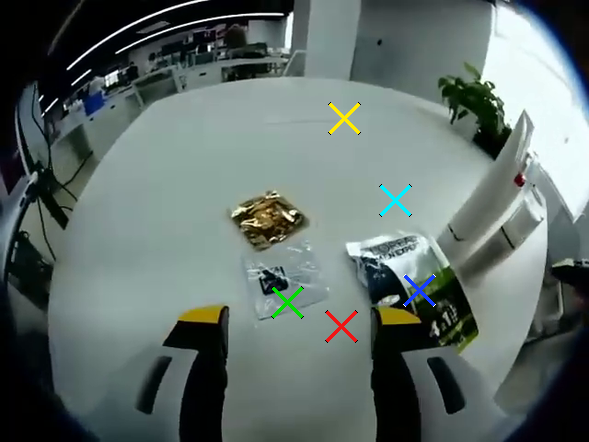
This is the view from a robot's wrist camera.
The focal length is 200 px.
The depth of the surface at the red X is 14 cm.
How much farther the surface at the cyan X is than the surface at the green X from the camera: 9 cm.
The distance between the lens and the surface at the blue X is 15 cm.
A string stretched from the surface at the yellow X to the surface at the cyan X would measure 28 cm.
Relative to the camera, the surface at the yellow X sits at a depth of 41 cm.
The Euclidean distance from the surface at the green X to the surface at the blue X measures 13 cm.
